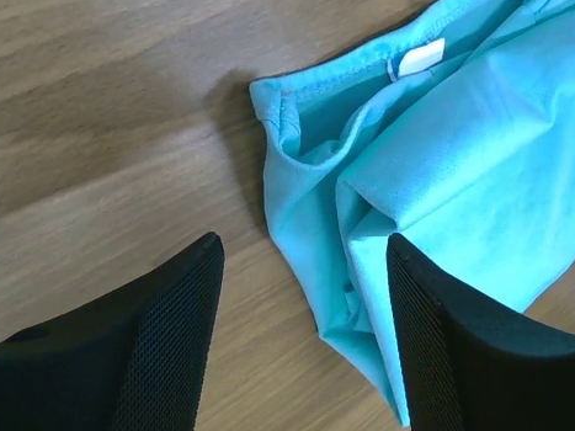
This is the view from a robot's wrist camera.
Moving forward 10 centimeters along where it's aimed, does the hand stay short of the cloth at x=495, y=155? True or false? False.
What left-right shift would put the TCP in line with the cloth in centimetres? Positive means left. -7.9
